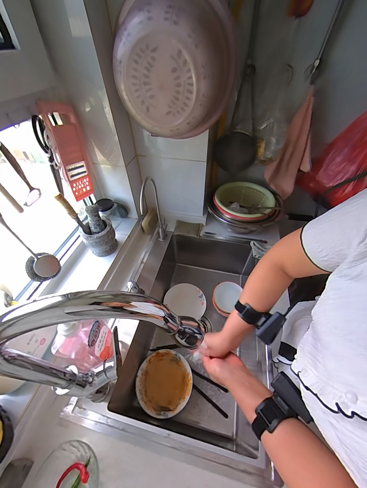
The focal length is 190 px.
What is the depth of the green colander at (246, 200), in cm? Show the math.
Opposite edges: (213, 202), (277, 202)
Real size ≈ 27.3 cm
Size in the image = 277 − 213 = 64 px
Distance = focal length × real size / size in the image = 190 × 27.3 / 64 = 81.0 cm
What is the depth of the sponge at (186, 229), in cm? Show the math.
Opposite edges: (174, 226), (201, 230)
Real size ≈ 11.7 cm
Size in the image = √((201 − 174)² + (230 − 226)²) = 27 px
Distance = focal length × real size / size in the image = 190 × 11.7 / 27 = 82.3 cm
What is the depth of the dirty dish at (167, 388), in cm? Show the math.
Opposite edges: (164, 350), (164, 419)
Real size ≈ 23.0 cm
Size in the image = 419 − 350 = 69 px
Distance = focal length × real size / size in the image = 190 × 23.0 / 69 = 63.3 cm
